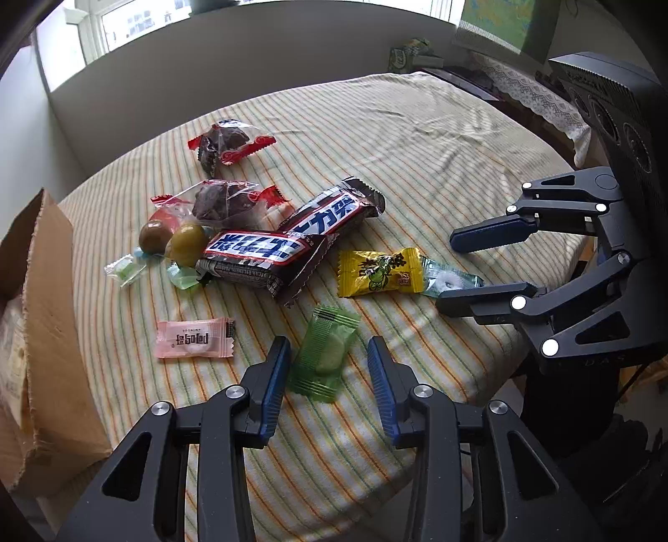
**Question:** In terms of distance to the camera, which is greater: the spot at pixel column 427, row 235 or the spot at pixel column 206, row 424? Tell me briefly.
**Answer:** It would be the spot at pixel column 427, row 235.

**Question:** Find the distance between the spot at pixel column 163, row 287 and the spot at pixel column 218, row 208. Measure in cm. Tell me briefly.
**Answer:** Roughly 6.2 centimetres in a straight line.

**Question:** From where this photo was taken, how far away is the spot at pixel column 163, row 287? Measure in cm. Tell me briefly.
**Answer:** I'd say 13.9 centimetres.

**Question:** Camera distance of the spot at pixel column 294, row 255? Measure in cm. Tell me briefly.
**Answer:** That's 11.4 centimetres.

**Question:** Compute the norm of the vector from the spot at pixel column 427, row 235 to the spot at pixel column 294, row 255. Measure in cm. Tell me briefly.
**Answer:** I get 9.7 centimetres.

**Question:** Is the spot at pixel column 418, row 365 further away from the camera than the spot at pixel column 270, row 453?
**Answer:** Yes

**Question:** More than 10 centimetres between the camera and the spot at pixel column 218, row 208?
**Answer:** Yes

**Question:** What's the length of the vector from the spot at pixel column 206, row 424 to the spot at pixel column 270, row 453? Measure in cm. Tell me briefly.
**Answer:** roughly 5.3 centimetres

